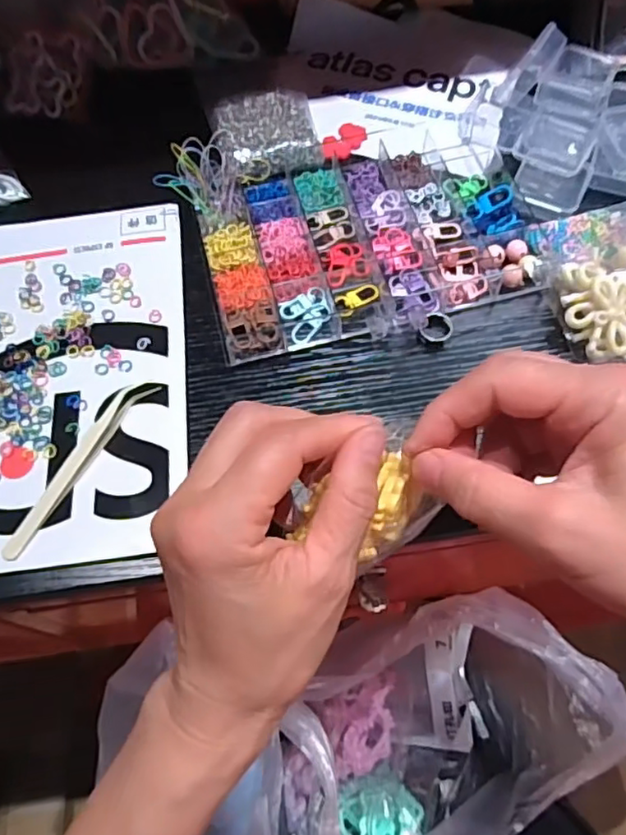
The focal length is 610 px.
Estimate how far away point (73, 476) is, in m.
0.342
